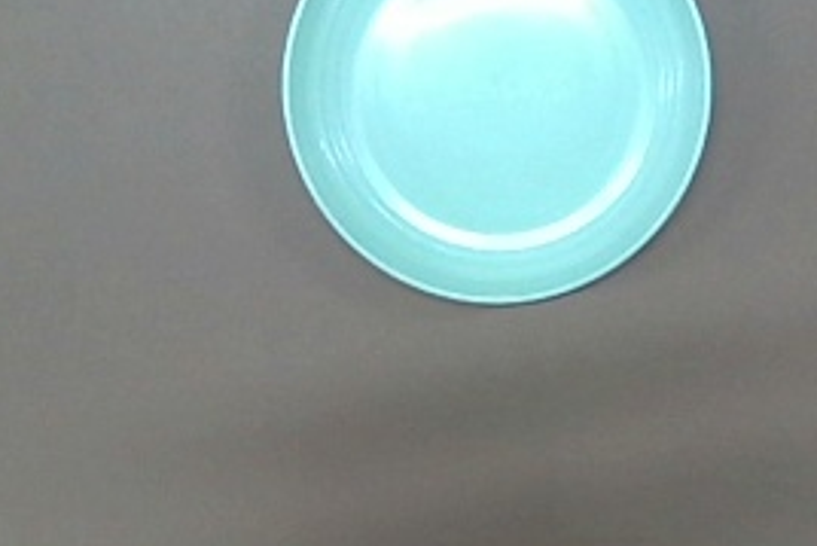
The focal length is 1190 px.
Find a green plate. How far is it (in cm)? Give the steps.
Position in the image: (498, 86)
Opposite edges: (281, 86), (711, 86)
Size in the image = 711 - 281 = 430 px
Actual size ≈ 19.9 cm
Distance = focal length × actual size / size in the image = 1190 × 19.9 / 430 = 55.1 cm
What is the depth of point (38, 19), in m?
0.565
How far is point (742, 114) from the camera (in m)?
0.569
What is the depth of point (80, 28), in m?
0.566
